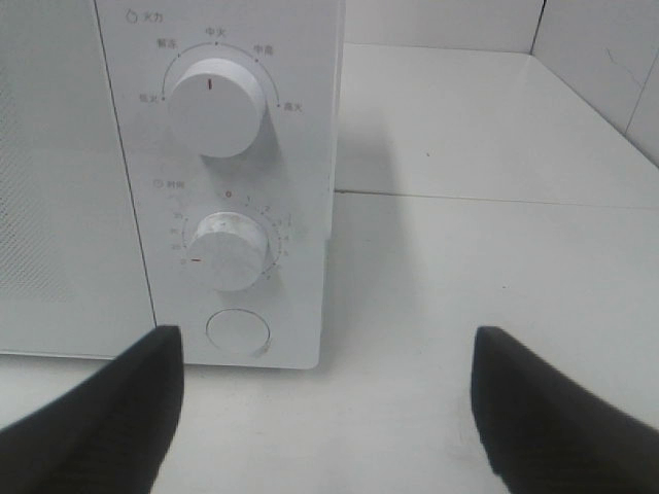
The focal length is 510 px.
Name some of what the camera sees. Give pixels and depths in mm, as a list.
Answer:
- control panel [308, 206]: 246 mm

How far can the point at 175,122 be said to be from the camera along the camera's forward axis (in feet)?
0.683

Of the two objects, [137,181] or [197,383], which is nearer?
[137,181]

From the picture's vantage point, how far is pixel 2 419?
287 millimetres

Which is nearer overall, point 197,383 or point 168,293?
point 168,293

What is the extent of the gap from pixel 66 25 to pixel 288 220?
12.2 cm

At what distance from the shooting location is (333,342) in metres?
0.353

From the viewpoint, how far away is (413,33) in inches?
38.85

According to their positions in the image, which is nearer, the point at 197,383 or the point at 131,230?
the point at 131,230

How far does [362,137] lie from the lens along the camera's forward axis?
653 millimetres

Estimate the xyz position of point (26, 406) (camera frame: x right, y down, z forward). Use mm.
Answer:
(-173, 102, 296)

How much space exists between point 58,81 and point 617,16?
0.768 metres

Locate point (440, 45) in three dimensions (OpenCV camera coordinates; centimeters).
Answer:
(21.3, -35.2, 100.2)

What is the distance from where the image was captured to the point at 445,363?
341 mm

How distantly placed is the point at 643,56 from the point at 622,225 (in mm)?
297

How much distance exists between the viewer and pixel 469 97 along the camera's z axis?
0.806 m

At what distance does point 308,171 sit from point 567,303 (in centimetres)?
26.9

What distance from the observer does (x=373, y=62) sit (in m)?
0.937
